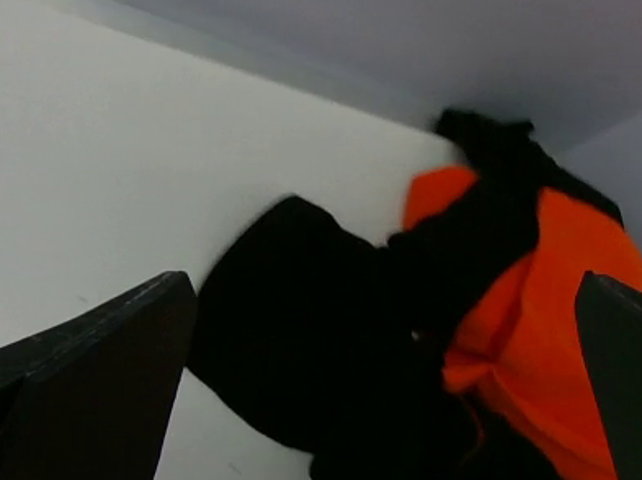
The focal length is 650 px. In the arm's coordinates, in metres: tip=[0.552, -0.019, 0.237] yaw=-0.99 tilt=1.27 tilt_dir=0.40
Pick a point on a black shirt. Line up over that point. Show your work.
Black shirt: pixel (338, 364)
Where the gripper would land: (172, 374)
Gap right in the picture ≈ 0.091 m
Gap up in the picture ≈ 0.009 m
Picture right, in the arm's axes = (cos(yaw), sin(yaw)) = (cos(-0.99), sin(-0.99)) = (0.549, -0.836)
Picture up, in the arm's axes = (-sin(yaw), cos(yaw)) = (0.836, 0.549)
Move = gap right · picture right + gap up · picture up = 0.091 · (0.549, -0.836) + 0.009 · (0.836, 0.549) = (0.057, -0.071) m
New position = tip + move = (0.552, -0.019) + (0.057, -0.071) = (0.609, -0.090) m
Distance to move = √(0.057² + (-0.071)²) = 0.091 m
Lined up already (within 0.02 m)? 0.091 ≥ 0.02, so no
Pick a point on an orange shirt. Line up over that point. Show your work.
Orange shirt: pixel (549, 330)
Where the gripper would land: (172, 374)
Gap right in the picture ≈ 0.190 m
Gap up in the picture ≈ 0.026 m
Picture right, in the arm's axes = (cos(yaw), sin(yaw)) = (cos(-0.99), sin(-0.99)) = (0.549, -0.836)
Picture up, in the arm's axes = (-sin(yaw), cos(yaw)) = (0.836, 0.549)
Move = gap right · picture right + gap up · picture up = 0.190 · (0.549, -0.836) + 0.026 · (0.836, 0.549) = (0.126, -0.145) m
New position = tip + move = (0.552, -0.019) + (0.126, -0.145) = (0.678, -0.164) m
Distance to move = √(0.126² + (-0.145)²) = 0.192 m
Lined up already (within 0.02 m)? 0.192 ≥ 0.02, so no
